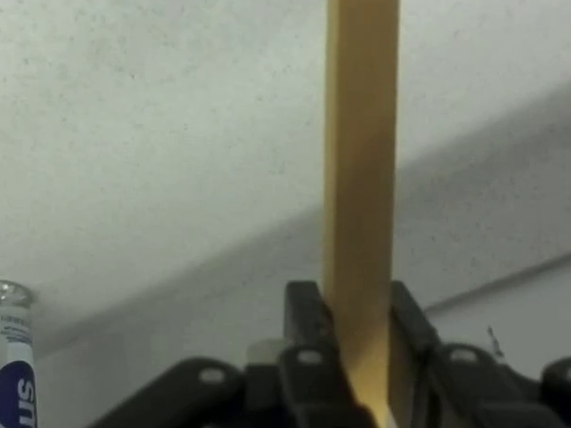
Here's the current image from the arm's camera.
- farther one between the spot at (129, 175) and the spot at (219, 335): The spot at (219, 335).
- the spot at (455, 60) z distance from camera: 46.1 cm.
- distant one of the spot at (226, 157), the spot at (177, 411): The spot at (226, 157).
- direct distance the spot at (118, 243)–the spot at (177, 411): 47.9 cm.
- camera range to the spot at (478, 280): 53.6 cm.
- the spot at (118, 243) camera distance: 57.1 cm.
